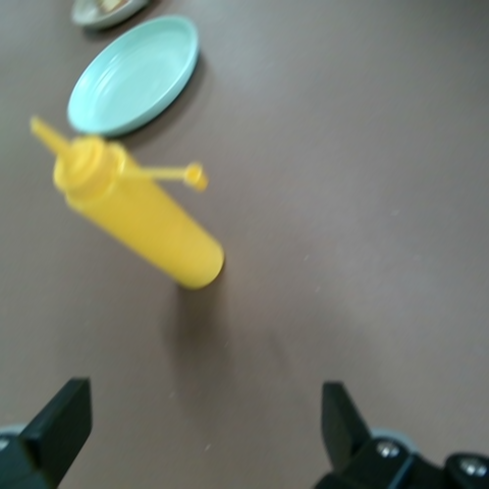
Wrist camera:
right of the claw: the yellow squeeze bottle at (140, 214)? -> No.
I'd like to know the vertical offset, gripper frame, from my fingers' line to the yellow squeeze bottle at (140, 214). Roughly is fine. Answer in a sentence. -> It's 69 mm up.
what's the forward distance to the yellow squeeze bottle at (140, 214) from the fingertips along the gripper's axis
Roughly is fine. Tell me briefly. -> 95 mm forward.
